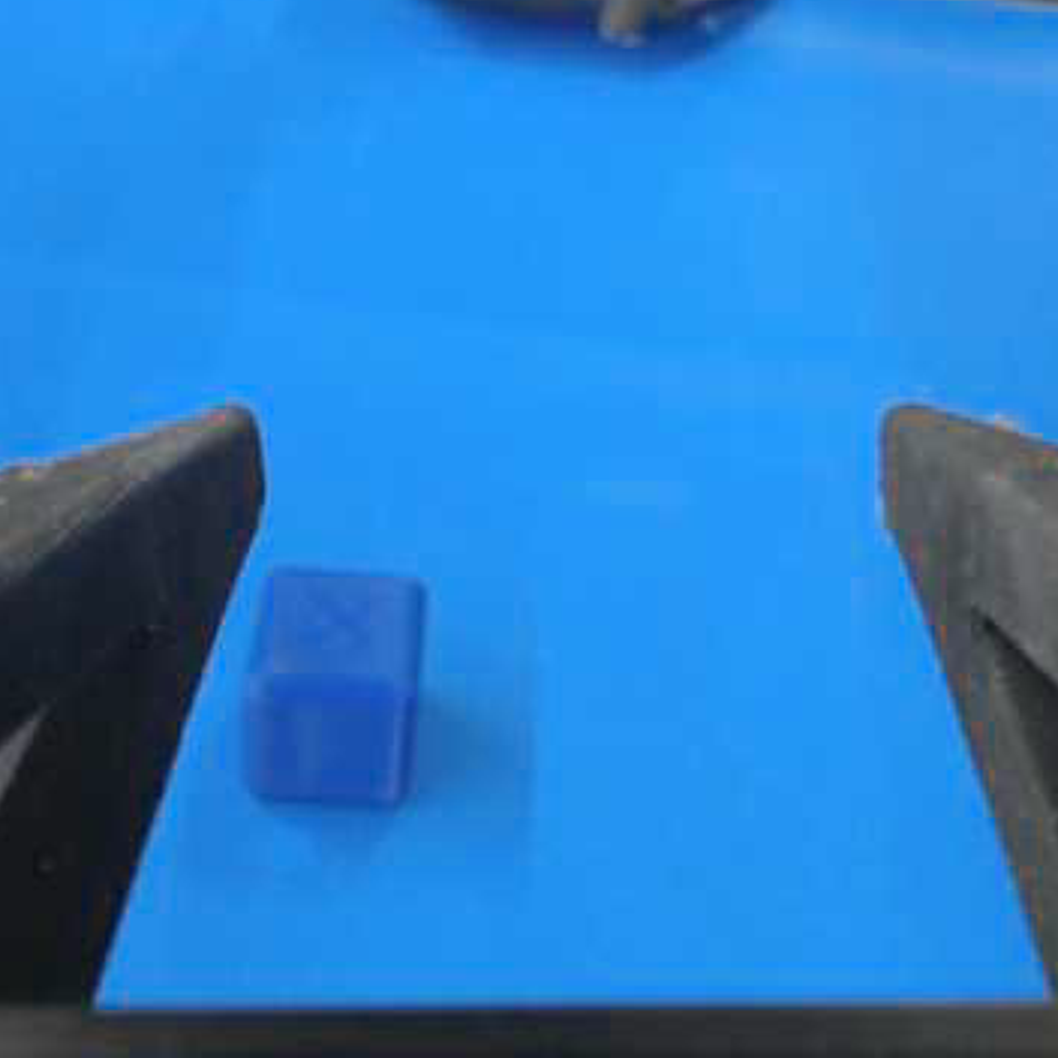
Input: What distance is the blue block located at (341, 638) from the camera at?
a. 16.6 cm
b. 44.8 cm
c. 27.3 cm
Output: b. 44.8 cm
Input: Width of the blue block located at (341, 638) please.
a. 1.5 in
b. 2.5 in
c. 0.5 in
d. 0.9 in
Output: a. 1.5 in
